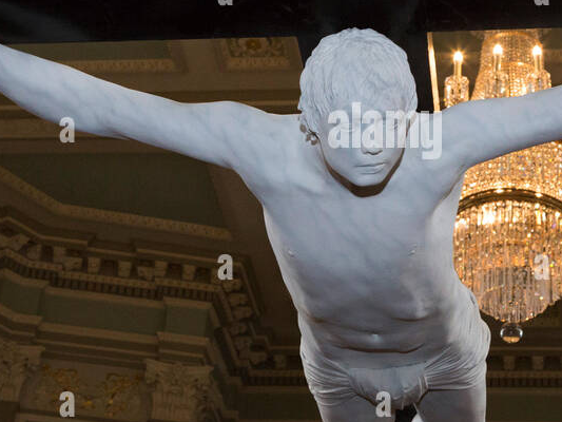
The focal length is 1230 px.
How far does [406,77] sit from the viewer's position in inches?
80.1

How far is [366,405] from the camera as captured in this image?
2354 mm

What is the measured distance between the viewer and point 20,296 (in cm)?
900

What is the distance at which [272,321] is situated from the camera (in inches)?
402

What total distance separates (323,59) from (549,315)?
26.7 feet

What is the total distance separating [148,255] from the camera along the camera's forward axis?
30.4ft

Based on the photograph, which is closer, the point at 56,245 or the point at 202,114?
the point at 202,114

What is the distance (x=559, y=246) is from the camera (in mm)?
5793

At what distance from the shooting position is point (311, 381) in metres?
2.38

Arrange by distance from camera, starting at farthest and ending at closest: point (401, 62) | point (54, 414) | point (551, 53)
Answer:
point (54, 414) > point (551, 53) > point (401, 62)

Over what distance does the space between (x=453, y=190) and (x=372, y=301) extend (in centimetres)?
24

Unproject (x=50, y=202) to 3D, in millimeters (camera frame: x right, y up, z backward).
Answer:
(-1680, 68, -9145)

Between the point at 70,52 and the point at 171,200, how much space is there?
179cm

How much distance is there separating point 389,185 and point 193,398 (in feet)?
23.0

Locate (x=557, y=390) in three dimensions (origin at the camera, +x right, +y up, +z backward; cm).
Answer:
(230, -150, -1011)

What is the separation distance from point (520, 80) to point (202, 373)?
408 centimetres

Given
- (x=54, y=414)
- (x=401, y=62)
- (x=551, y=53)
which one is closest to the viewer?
(x=401, y=62)

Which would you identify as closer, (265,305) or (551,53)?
(551,53)

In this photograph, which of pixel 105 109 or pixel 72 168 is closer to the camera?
pixel 105 109

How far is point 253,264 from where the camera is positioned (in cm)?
961

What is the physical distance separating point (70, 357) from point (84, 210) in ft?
3.54

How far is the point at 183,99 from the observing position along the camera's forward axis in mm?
7846

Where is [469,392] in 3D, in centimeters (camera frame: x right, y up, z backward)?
(36, -35, -235)
